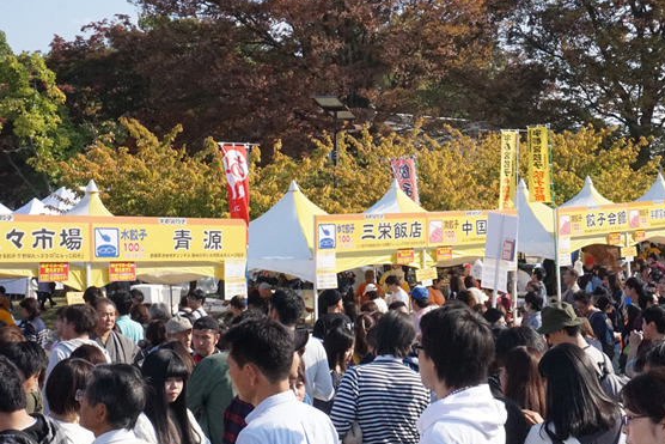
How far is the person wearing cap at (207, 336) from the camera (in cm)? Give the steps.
Endpoints: (204, 316), (204, 358)
Physical size ≈ 29.3 cm
Apparent size = 358 - 316 = 42 px
Focal length ≈ 850 px
Depth = focal length × physical size / apparent size = 850 × 29.3 / 42 = 593.0 cm
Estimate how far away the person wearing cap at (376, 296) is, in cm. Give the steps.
Endpoints: (366, 284), (384, 313)
Physical size ≈ 39.2 cm
Apparent size = √((384 - 366)² + (313 - 284)²) = 34 px
Depth = focal length × physical size / apparent size = 850 × 39.2 / 34 = 980.0 cm
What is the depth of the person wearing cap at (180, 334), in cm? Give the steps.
Endpoints: (187, 318), (187, 348)
Physical size ≈ 23.4 cm
Apparent size = 348 - 318 = 30 px
Depth = focal length × physical size / apparent size = 850 × 23.4 / 30 = 663.0 cm
